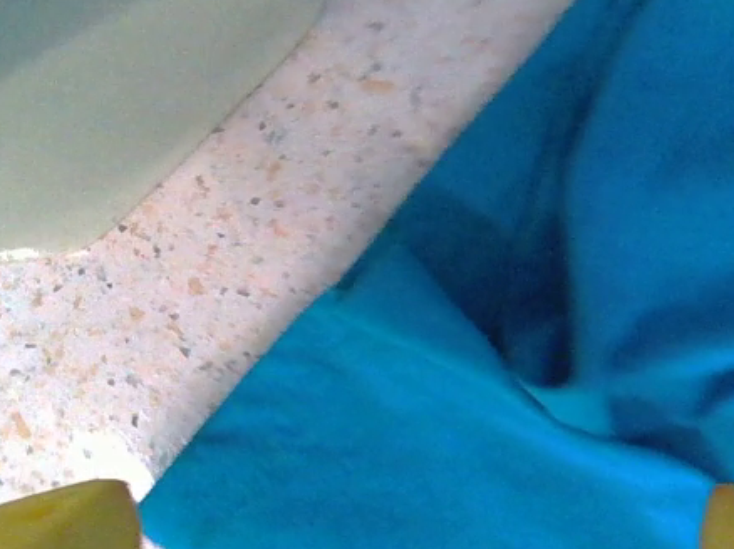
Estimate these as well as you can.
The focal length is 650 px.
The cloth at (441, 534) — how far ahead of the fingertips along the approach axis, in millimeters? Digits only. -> 53
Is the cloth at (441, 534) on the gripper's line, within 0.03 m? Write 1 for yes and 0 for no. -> 0
